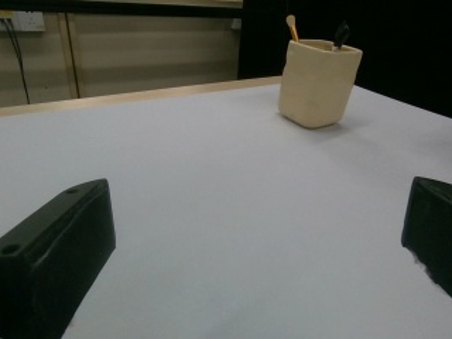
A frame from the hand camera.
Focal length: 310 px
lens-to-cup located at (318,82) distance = 41 cm
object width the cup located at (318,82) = 10 cm
